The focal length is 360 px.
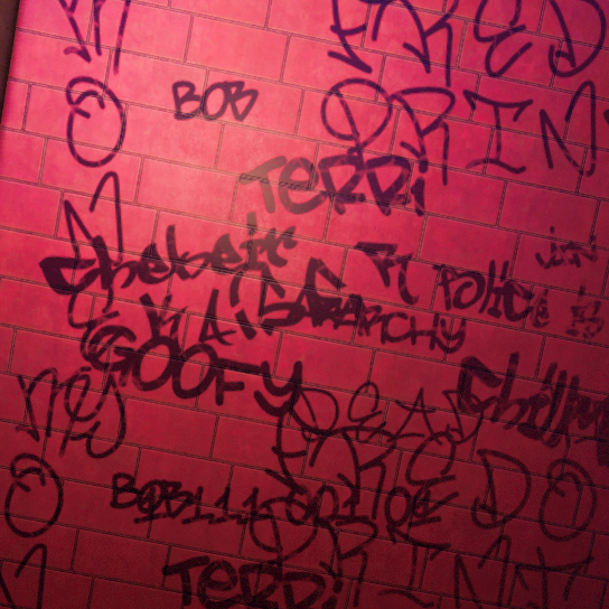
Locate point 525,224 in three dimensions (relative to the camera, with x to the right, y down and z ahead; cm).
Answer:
(233, -83, 370)

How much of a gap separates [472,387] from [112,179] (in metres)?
4.37

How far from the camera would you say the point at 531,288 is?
3693 millimetres

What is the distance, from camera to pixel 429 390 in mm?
3733

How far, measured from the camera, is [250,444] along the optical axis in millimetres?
3805

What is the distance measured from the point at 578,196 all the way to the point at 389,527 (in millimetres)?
4055

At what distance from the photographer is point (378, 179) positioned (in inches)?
148

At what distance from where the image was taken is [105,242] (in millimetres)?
3866

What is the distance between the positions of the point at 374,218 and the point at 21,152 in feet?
12.1

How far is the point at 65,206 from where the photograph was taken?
388cm

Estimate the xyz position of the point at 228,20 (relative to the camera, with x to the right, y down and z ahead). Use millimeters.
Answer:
(-759, -2884, 3820)

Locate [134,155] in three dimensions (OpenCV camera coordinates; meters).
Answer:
(-1.74, -1.53, 3.85)

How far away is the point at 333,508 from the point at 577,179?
4339 mm

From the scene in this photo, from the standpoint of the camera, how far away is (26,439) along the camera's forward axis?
3896mm

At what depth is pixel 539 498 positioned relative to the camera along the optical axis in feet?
12.1

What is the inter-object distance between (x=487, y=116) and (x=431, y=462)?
3686 mm

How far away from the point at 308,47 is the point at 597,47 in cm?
298

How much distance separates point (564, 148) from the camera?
3684 millimetres
